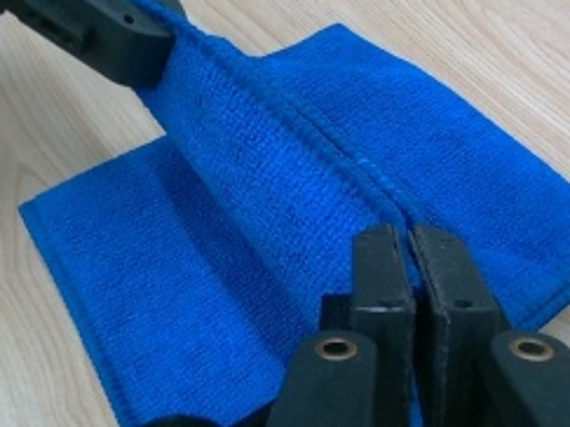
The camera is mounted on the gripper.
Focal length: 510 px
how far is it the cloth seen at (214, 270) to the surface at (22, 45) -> 19.4 centimetres
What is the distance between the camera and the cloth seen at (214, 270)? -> 17.7 centimetres
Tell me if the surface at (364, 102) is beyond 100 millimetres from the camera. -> yes
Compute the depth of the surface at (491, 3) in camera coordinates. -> 26.5 centimetres
